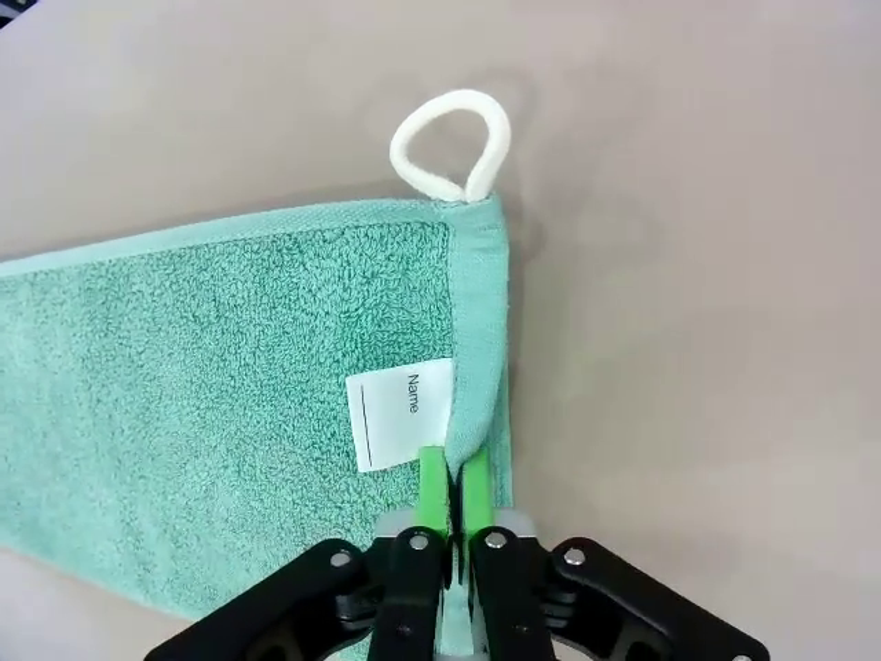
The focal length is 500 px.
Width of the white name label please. 0.029 metres.
